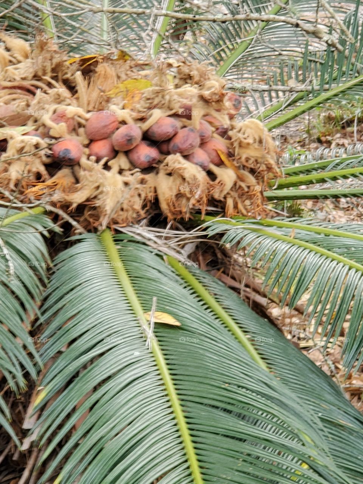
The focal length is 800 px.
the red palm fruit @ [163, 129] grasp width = 24 mm.
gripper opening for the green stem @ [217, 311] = 8 mm.
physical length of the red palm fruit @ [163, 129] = 37 mm.
